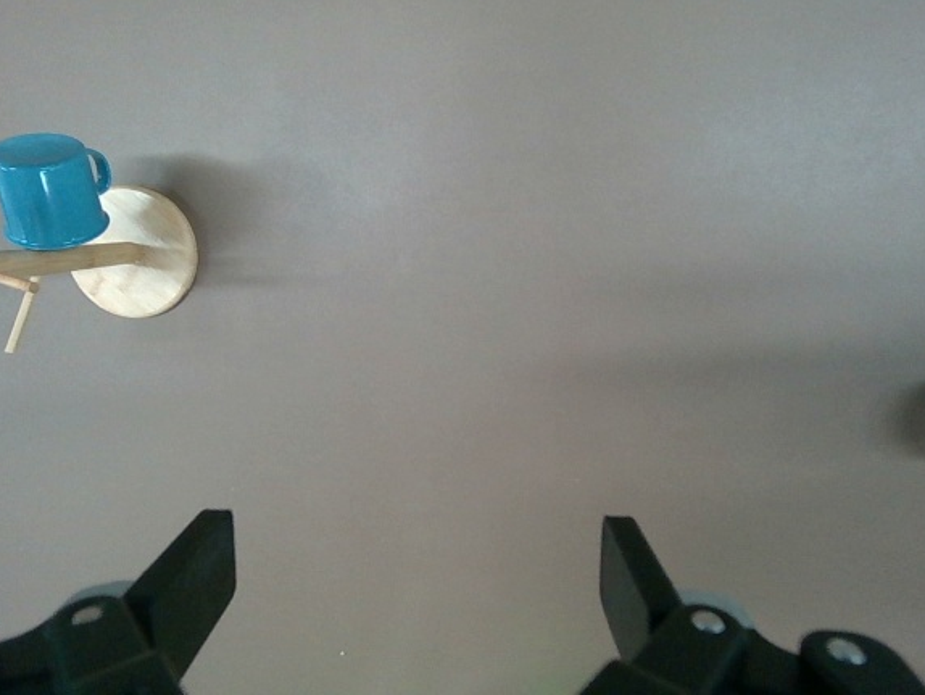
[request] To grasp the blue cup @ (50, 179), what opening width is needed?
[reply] Something like 94 mm.
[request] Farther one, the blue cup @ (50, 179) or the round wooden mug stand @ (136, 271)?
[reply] The round wooden mug stand lies farther out.
